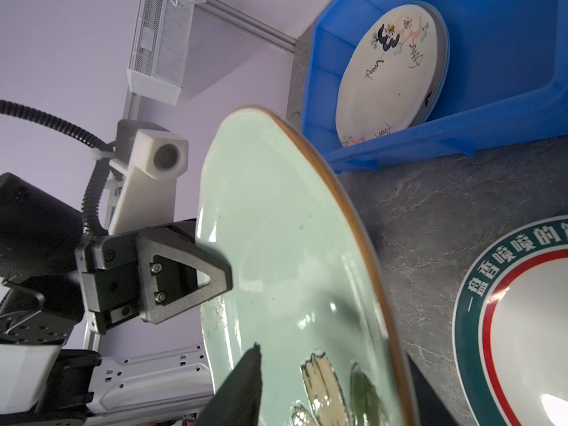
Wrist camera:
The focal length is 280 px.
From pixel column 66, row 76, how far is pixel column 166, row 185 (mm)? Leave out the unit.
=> 677
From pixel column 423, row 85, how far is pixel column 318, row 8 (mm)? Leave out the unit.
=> 554
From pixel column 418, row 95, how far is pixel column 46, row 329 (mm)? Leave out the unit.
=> 455
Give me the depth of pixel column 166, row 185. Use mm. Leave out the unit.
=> 244
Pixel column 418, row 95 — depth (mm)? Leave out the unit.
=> 314
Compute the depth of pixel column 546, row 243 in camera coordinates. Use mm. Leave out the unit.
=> 186
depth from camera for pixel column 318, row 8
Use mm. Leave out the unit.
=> 716
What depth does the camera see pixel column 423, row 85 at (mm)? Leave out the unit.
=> 308
